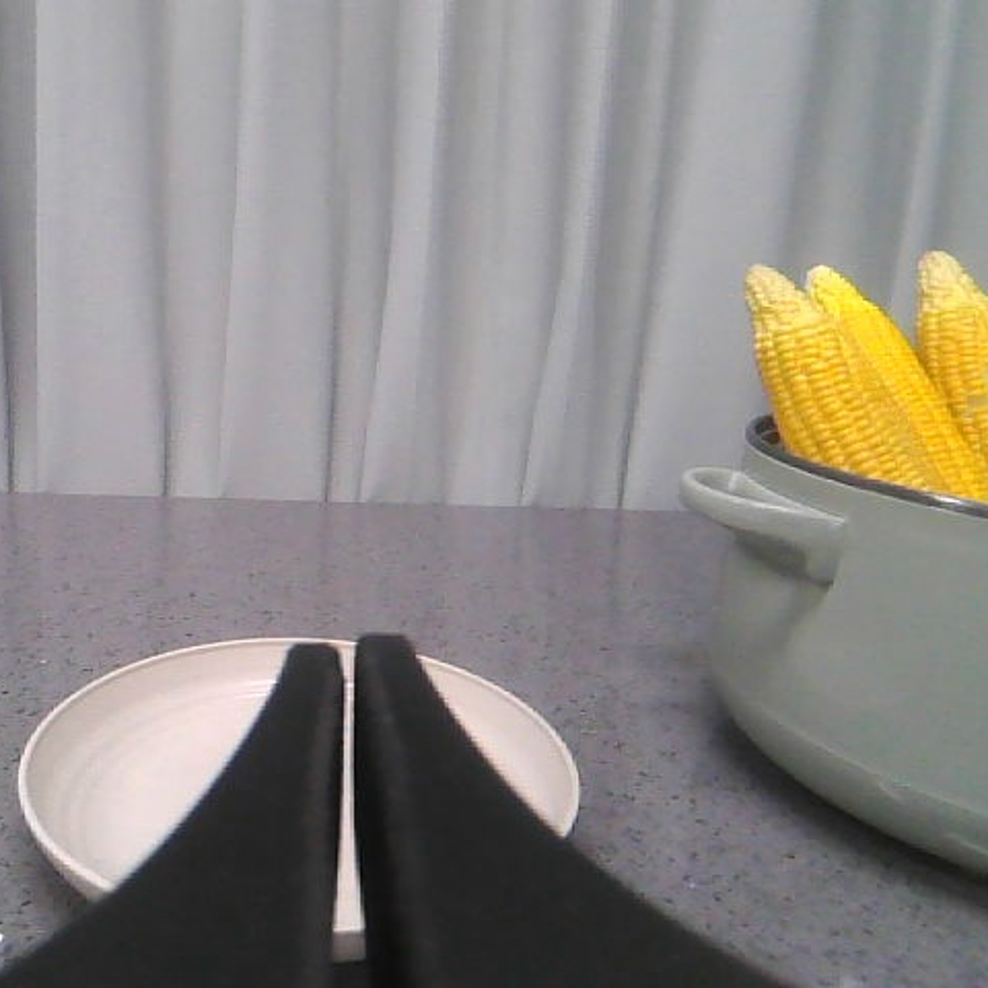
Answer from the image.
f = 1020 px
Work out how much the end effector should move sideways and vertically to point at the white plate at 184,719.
Left by 63 mm; down by 187 mm

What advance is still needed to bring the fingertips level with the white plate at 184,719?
251 mm

